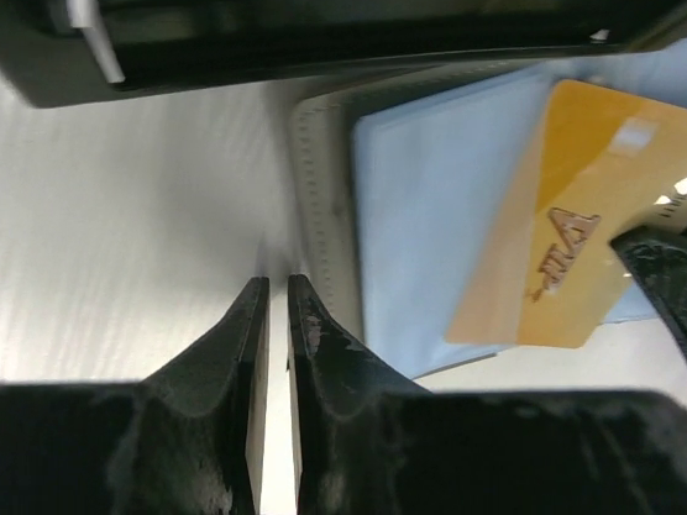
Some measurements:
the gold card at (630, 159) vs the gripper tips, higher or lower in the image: Higher.
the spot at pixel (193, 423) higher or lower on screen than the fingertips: Lower.
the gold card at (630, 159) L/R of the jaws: Right.
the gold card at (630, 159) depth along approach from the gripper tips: 2cm.
